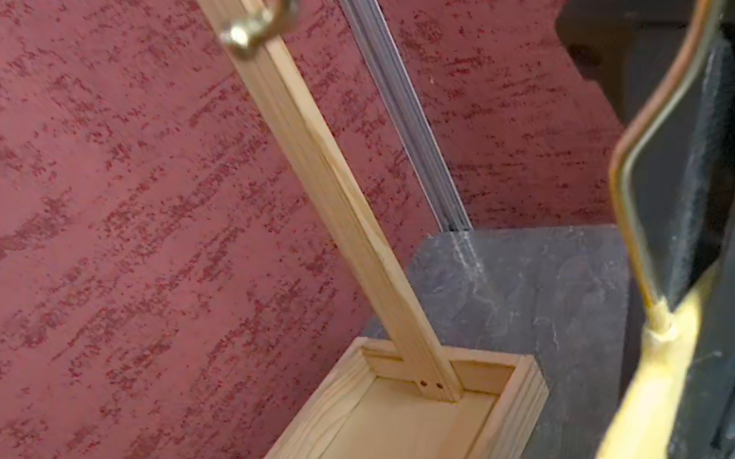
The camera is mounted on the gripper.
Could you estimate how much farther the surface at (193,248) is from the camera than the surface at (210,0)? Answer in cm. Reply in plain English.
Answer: The surface at (193,248) is 18.0 cm farther back.
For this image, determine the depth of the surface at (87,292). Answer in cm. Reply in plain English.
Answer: The depth is 62.4 cm.
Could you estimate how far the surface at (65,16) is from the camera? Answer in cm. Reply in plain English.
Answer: I'd estimate 62.8 cm.
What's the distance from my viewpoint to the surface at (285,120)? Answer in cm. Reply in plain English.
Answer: About 55.1 cm from the camera.
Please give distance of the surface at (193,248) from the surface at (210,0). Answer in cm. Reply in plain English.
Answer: About 25.4 cm, straight-line.
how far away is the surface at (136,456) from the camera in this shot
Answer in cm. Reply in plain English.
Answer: Around 64.4 cm.
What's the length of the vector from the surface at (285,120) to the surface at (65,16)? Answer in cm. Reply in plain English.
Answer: Around 20.6 cm, point to point.
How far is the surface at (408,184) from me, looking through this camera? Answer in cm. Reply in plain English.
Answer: 95.7 cm.
